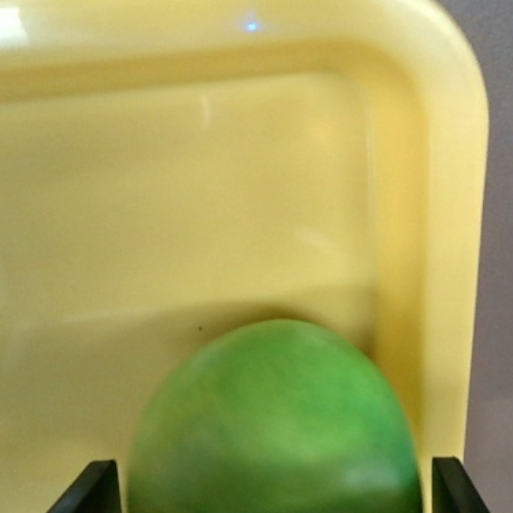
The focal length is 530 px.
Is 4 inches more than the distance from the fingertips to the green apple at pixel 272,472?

yes

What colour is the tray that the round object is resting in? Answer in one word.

Yellow

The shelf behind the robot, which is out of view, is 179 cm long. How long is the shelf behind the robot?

The shelf behind the robot is 179 cm long.

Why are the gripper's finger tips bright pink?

They aren't pink; they're black.

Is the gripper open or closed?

It is open.

